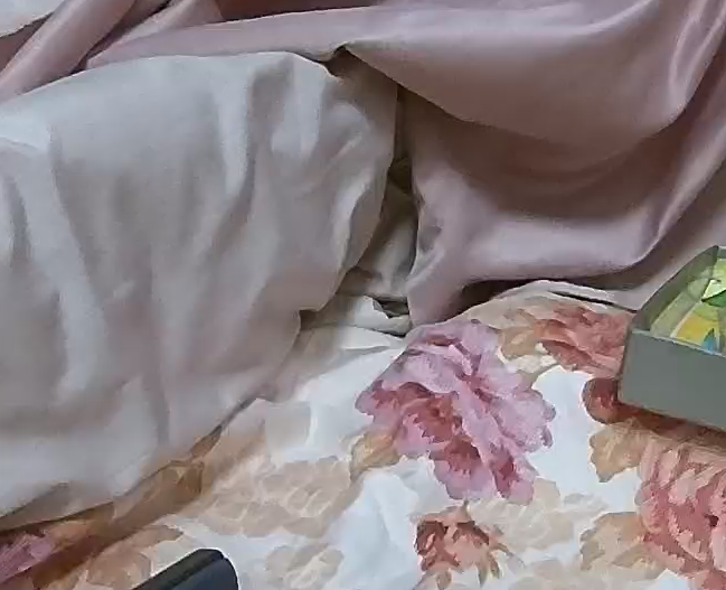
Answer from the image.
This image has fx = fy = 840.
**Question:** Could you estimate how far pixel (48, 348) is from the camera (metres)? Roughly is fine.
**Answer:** Approximately 0.30 m

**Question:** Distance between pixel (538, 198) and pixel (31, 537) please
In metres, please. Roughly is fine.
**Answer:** Approximately 0.40 m

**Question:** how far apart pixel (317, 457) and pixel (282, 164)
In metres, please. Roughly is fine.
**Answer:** Approximately 0.15 m

